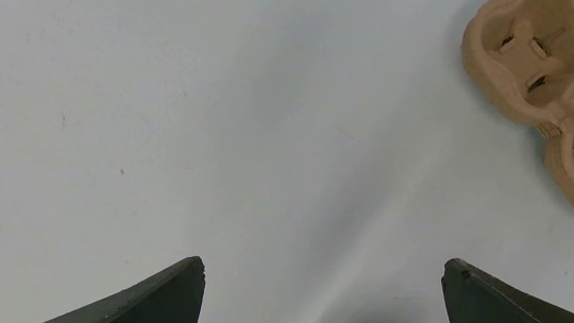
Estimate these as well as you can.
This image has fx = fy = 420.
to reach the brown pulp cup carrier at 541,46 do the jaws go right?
yes
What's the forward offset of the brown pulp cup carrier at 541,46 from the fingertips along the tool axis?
The fingertips would draw even with the brown pulp cup carrier at 541,46 after a forward move of 25.8 centimeters.
